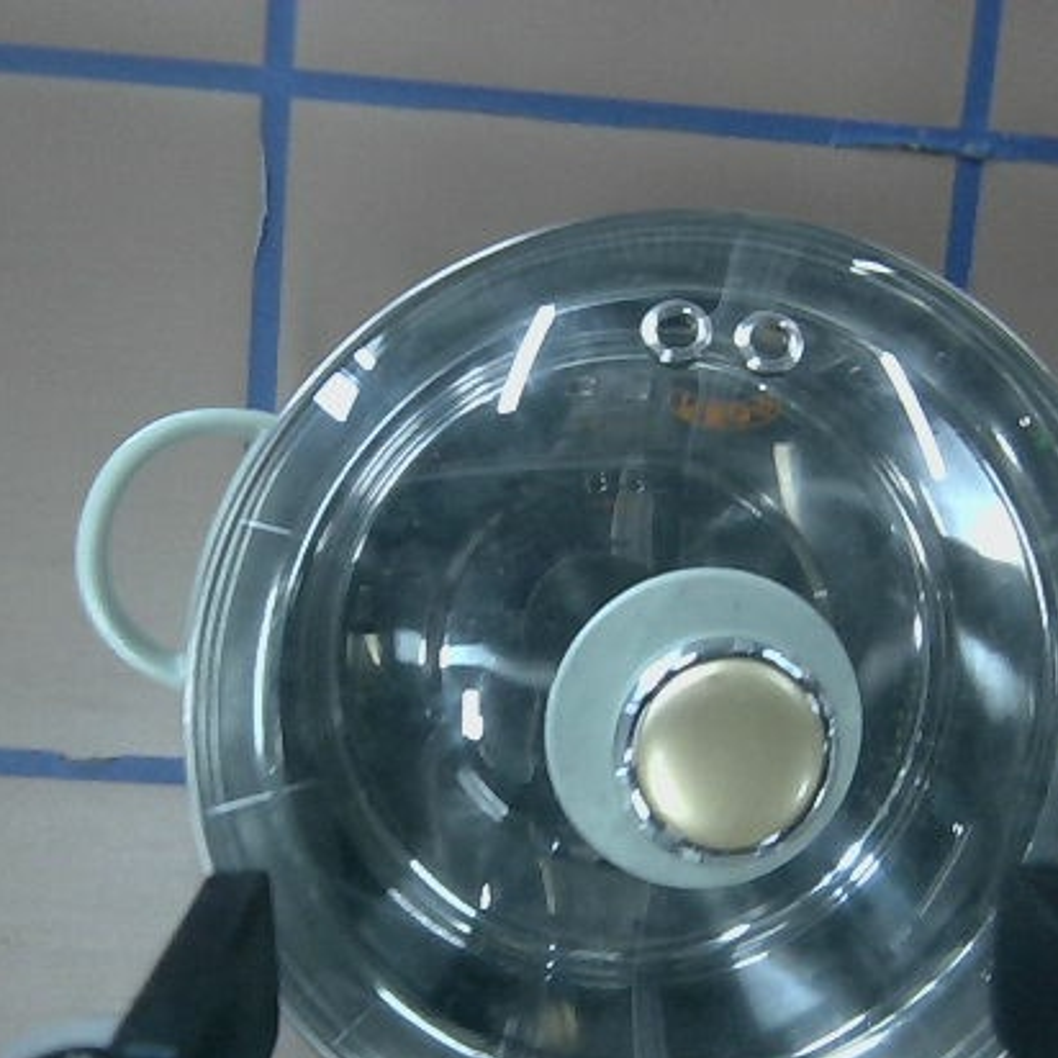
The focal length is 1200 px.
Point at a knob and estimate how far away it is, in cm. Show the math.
Pixel: (730, 751)
Endpoints: (664, 686), (799, 821)
Size in pixels = sqrt((799 - 664)**2 + (821 - 686)**2) = 191 px
Physical size ~ 3.8 cm
Depth = focal length * physical size / size in pixels = 1200 * 3.8 / 191 = 23.9 cm
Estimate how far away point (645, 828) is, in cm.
24.0
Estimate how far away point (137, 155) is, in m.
0.407
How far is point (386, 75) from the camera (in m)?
0.409
